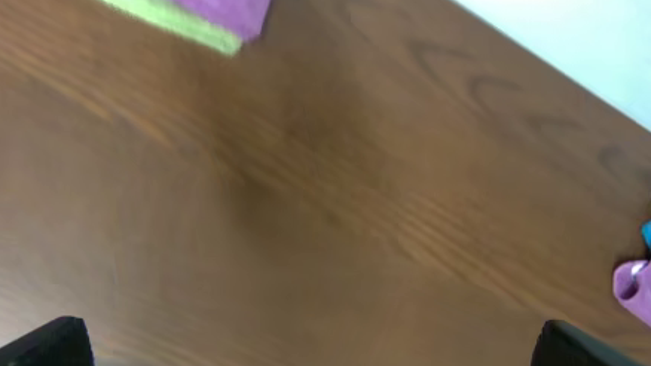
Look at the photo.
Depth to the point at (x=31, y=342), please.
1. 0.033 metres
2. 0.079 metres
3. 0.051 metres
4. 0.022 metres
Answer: 2.
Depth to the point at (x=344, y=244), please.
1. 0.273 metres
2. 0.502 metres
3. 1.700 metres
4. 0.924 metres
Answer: 2.
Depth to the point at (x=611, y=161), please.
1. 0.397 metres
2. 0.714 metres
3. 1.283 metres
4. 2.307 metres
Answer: 2.
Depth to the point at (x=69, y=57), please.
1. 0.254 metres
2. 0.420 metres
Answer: 2.
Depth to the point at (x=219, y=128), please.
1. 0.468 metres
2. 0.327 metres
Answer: 1.
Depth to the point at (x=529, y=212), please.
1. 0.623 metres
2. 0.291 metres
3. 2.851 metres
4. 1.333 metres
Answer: 1.
